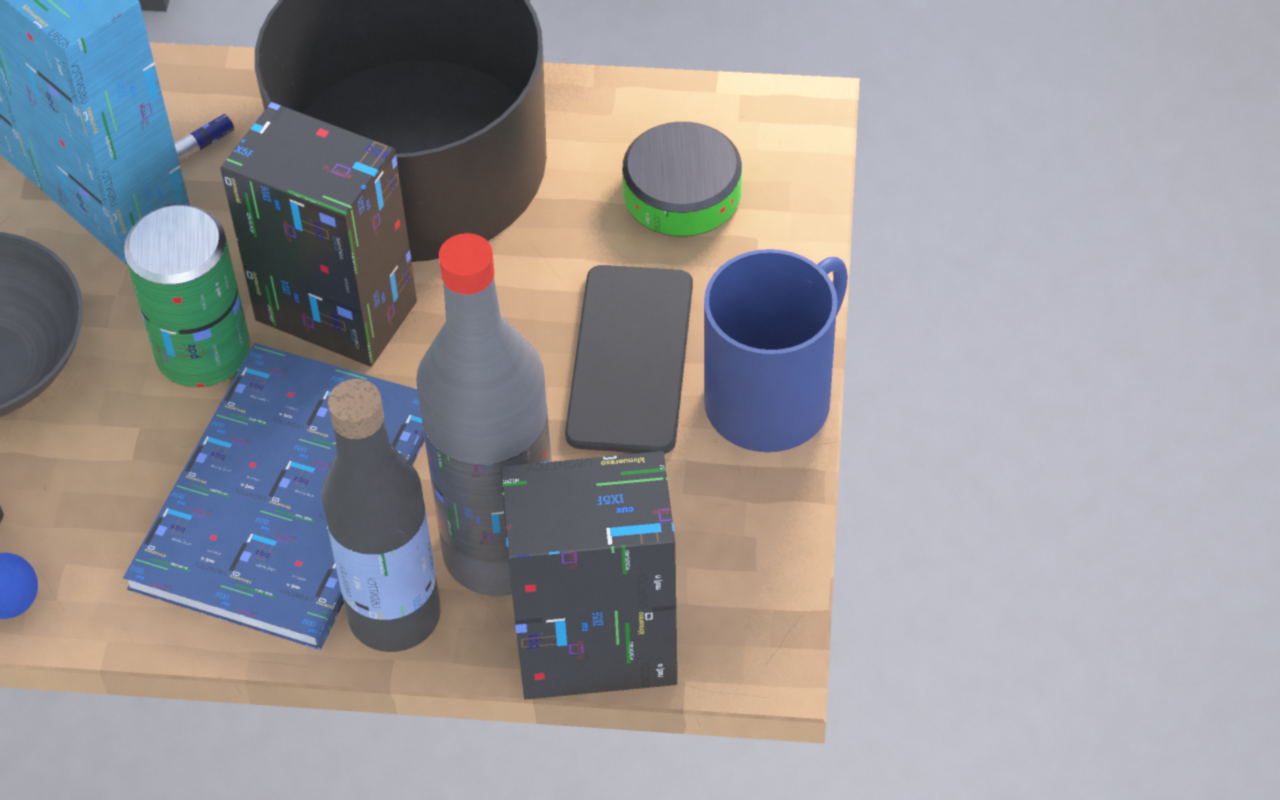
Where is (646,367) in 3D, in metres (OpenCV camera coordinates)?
(0.004, -0.022, 1.745)

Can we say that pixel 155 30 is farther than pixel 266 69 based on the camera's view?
Yes

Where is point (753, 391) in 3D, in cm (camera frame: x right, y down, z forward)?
(7.3, -0.5, 165.9)

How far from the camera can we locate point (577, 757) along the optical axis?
2563mm

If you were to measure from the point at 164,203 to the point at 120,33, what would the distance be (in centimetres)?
17.0

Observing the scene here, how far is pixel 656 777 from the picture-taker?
2549 millimetres

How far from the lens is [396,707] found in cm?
162.6

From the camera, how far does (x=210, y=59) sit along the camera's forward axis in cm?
193.2

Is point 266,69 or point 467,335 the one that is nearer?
point 467,335

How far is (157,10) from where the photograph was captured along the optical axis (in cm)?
317.5

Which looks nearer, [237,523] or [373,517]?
[373,517]

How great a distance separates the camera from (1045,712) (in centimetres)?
258.3

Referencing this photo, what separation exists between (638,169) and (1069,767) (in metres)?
0.998

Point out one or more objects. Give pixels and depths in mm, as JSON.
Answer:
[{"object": "bottle", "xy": [478, 415], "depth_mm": 1495}]

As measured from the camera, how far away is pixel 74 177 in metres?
1.783

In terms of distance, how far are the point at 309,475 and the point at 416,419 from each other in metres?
0.081

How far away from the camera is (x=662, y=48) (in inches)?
123.17

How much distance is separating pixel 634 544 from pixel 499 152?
0.393 m
